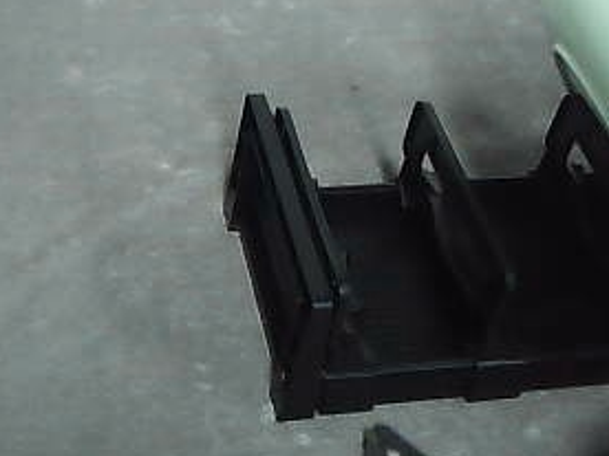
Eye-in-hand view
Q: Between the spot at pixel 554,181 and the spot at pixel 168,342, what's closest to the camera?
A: The spot at pixel 168,342.
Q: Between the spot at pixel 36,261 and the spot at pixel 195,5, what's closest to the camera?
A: The spot at pixel 36,261.
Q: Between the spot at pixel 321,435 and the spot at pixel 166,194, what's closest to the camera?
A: The spot at pixel 321,435.
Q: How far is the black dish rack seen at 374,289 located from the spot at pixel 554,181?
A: ~10.9 centimeters.
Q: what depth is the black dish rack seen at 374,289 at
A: ~46.8 centimeters.
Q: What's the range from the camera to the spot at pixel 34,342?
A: ~42.2 centimeters.
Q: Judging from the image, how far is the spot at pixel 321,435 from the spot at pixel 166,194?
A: ~14.6 centimeters.
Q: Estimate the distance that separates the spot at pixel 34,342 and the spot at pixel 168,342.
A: ~5.9 centimeters.
